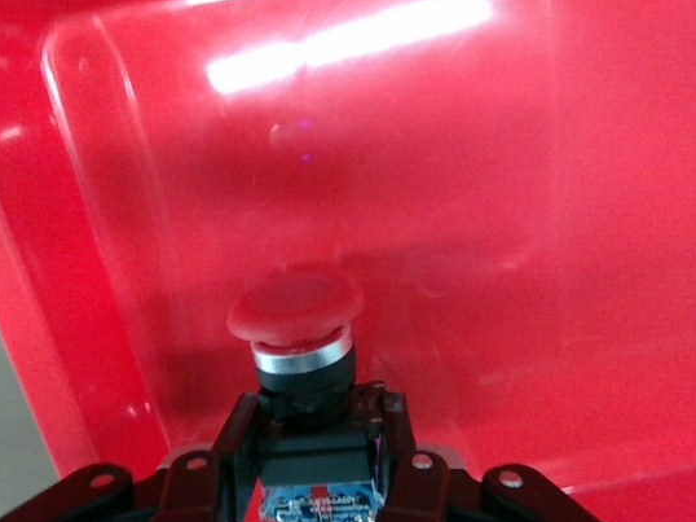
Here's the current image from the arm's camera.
Find the depth of the red cap.
Answer:
6 inches
0.6 inches of clearance, enough for the red cap? Answer yes or no.
Answer:
no
How far from the red cap at pixel (298, 307) is the red tray at pixel (493, 117)?
Answer:
4 inches
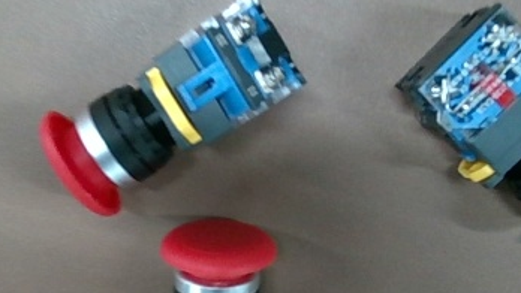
Find the depth of the red cap at pixel (81, 175).
Answer:
7 inches
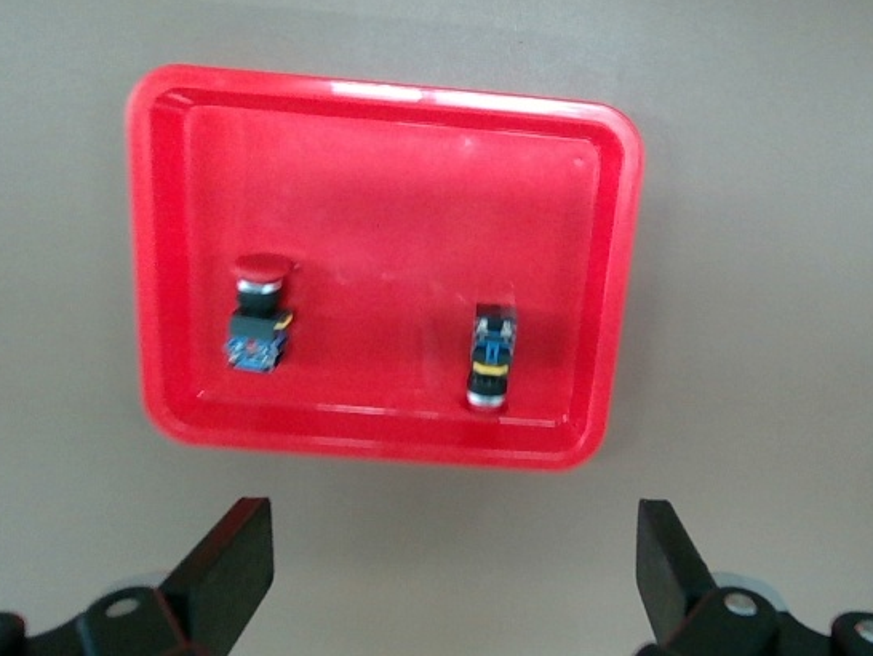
Find the depth of the red tray.
Answer:
17 inches
